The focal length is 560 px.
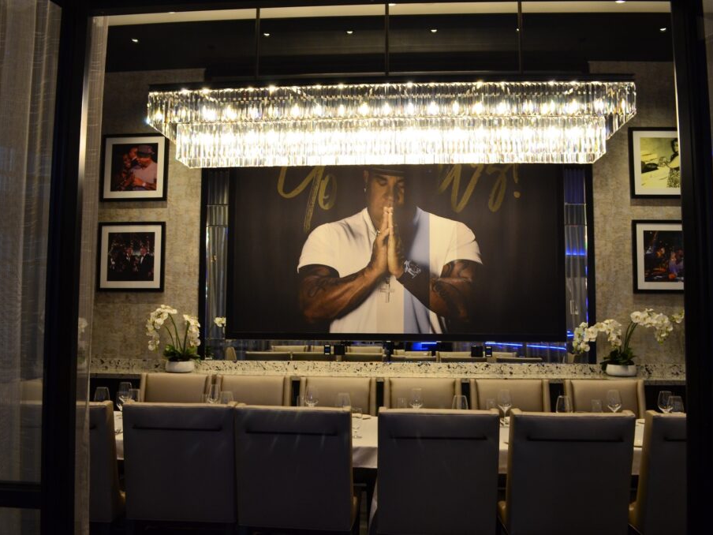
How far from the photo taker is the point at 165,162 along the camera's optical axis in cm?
521

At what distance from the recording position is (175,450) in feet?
8.49

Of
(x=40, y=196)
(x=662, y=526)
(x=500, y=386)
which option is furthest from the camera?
(x=500, y=386)

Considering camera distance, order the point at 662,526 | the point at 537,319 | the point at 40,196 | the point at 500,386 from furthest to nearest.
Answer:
the point at 537,319 > the point at 500,386 > the point at 662,526 > the point at 40,196

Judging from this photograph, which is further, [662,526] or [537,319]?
[537,319]

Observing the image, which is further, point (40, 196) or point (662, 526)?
point (662, 526)

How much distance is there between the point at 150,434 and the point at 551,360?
3.64 m

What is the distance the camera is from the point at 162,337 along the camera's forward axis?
16.7ft

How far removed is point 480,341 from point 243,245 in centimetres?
227

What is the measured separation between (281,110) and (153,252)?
8.27 ft

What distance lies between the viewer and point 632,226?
4965 mm

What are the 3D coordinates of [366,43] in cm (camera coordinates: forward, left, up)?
(477, -8, 191)

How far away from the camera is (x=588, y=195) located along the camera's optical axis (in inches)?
197

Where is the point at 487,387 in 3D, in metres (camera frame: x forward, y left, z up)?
(4.09, -0.95, -0.87)

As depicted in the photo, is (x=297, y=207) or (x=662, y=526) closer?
(x=662, y=526)

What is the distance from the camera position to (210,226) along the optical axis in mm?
5153

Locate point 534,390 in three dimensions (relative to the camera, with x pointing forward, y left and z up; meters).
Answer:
(4.05, -1.28, -0.89)

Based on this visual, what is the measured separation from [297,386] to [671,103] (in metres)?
4.12

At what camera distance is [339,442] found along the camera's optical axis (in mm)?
2478

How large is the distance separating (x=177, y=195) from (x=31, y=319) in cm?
379

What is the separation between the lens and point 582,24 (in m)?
4.54

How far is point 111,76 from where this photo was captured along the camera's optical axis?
5.35m

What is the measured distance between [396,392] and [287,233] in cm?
180
